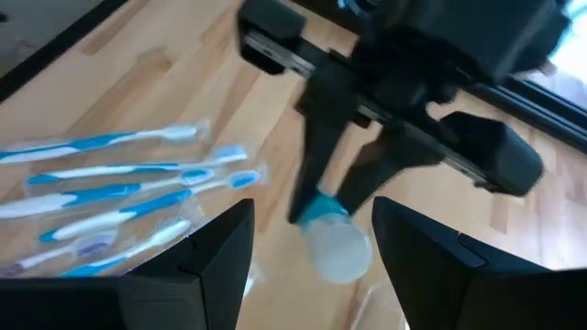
With pixel x increasing to the right, is the image centre's x minus the white toothbrush at (176, 229)'s x-coordinate negative or positive?
positive
Is the white toothbrush at (176, 229) closer to the image's left edge than to its right edge?
yes
